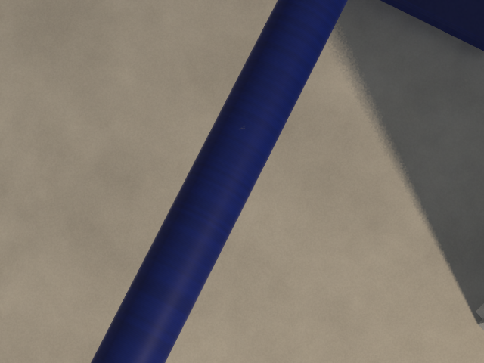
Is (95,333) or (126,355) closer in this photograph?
(126,355)

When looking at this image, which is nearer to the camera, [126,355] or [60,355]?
[126,355]

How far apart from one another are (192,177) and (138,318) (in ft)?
0.163

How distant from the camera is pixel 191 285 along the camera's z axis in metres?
0.389

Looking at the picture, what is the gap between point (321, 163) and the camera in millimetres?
583

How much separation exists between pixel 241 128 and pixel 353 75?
206mm

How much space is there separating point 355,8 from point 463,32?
0.055m

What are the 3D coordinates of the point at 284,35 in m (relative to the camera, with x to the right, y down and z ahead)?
(0.014, -0.049, 0.402)

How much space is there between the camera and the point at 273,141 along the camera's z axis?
15.85 inches

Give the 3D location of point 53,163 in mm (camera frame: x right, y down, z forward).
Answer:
(-90, -8, 577)

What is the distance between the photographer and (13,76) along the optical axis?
58.3cm

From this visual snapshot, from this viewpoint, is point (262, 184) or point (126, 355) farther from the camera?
point (262, 184)

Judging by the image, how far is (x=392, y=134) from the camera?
587 mm

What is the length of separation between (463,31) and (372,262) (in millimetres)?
120

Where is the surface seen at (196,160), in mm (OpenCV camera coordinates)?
(-15, -7, 402)

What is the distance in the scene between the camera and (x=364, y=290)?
574 mm

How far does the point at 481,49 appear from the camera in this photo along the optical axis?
1.950ft

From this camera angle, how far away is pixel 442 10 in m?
0.587

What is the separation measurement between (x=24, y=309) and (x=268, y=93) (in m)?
0.218

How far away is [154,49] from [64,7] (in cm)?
4.9

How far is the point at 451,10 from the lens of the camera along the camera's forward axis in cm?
58.7
